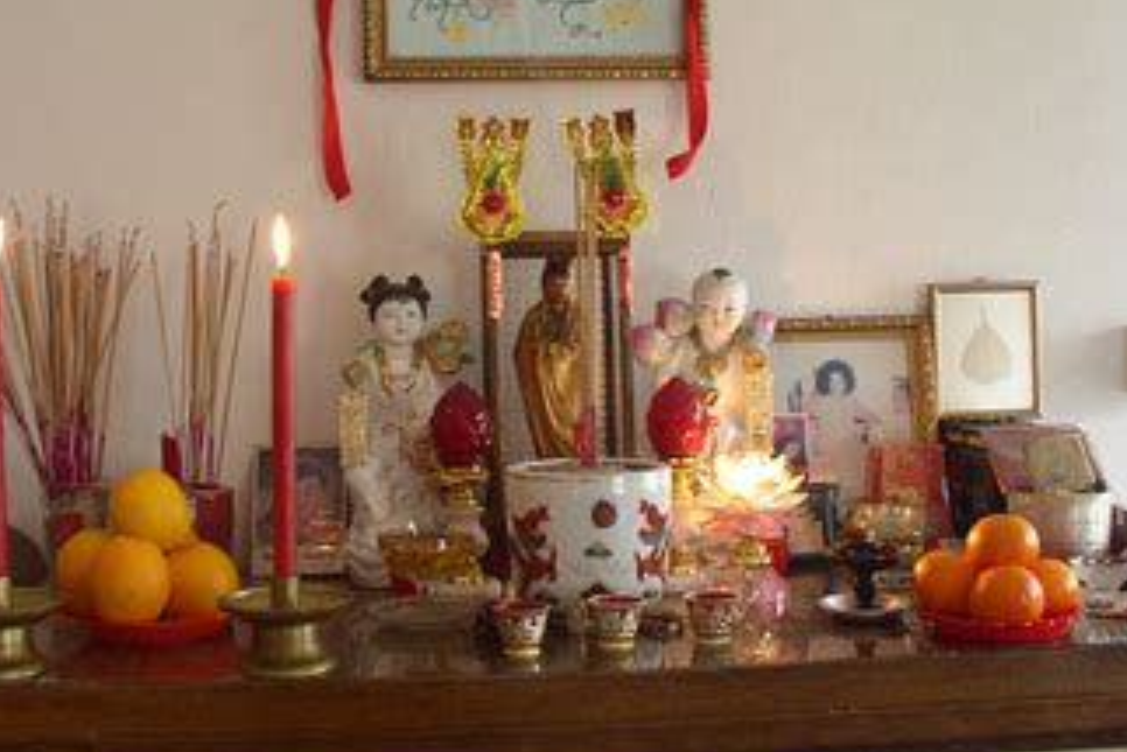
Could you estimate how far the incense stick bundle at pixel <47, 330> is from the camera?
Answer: approximately 237.9 centimeters
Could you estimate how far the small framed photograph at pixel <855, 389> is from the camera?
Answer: approximately 247.9 centimeters
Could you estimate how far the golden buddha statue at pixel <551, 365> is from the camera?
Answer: approximately 232.4 centimeters
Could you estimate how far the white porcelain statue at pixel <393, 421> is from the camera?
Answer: approximately 233.2 centimeters
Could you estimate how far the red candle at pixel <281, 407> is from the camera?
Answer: approximately 195.3 centimeters
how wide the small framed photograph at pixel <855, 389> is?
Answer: approximately 16.5 centimeters
